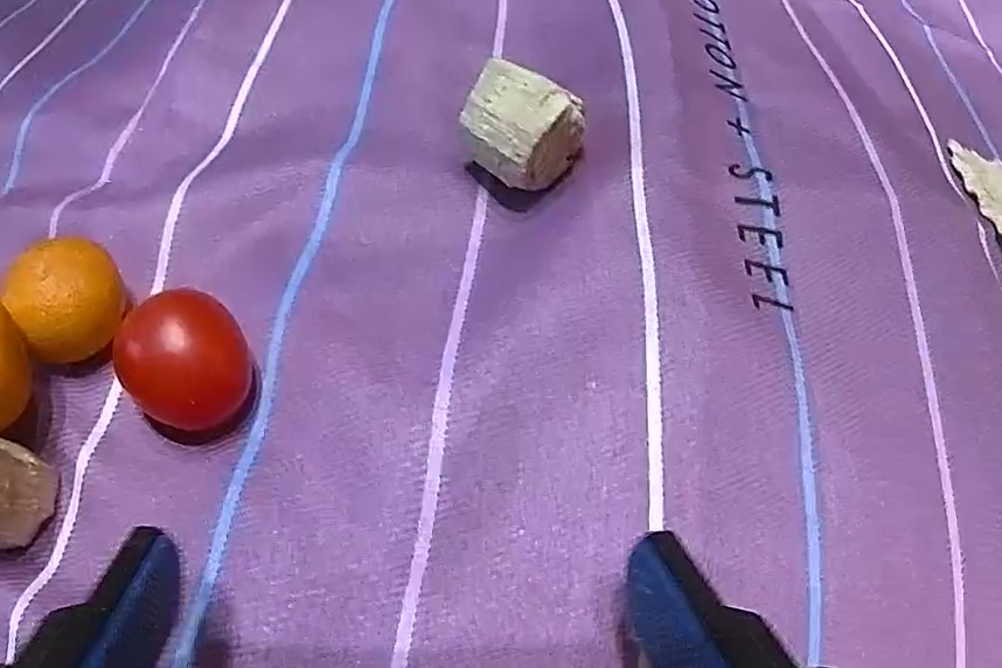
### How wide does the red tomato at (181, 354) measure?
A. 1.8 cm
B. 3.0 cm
B.

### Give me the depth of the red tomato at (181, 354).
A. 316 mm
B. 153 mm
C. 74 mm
B.

